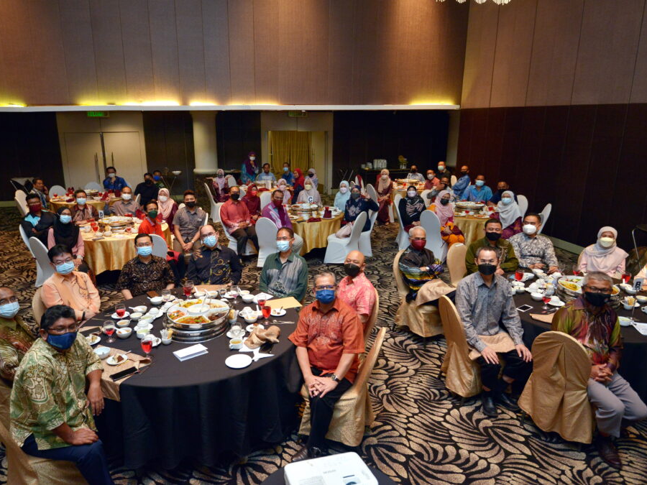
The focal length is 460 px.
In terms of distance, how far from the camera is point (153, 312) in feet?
13.7

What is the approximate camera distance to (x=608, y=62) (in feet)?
29.5

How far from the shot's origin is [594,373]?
12.2ft

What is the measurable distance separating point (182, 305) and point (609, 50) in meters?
9.37

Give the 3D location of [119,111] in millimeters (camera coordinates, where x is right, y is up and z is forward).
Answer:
(-6179, 3986, 13687)

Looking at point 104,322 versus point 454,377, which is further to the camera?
point 454,377

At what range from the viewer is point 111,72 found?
12258mm

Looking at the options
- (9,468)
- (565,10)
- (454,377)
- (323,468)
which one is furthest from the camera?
(565,10)

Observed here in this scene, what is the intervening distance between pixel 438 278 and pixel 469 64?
35.0ft

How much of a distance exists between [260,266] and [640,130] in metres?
7.33

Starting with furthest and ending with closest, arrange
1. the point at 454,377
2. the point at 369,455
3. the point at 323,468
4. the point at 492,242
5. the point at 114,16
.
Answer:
1. the point at 114,16
2. the point at 492,242
3. the point at 454,377
4. the point at 369,455
5. the point at 323,468

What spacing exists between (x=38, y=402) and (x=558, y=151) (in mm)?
10837

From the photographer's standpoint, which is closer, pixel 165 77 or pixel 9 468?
pixel 9 468

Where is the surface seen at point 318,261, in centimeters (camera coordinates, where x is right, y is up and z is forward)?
(-9, -38, 893)

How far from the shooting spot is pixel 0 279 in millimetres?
7745

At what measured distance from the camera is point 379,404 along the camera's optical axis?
4524 mm

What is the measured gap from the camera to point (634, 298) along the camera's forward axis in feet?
15.0

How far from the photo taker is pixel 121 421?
332cm

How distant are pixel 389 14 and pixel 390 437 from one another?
1282 cm

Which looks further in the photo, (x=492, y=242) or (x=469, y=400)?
(x=492, y=242)

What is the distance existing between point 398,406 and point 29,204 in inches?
250

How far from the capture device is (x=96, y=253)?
7.16 m

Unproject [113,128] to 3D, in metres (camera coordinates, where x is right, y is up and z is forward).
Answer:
(-7.21, 3.91, 15.53)
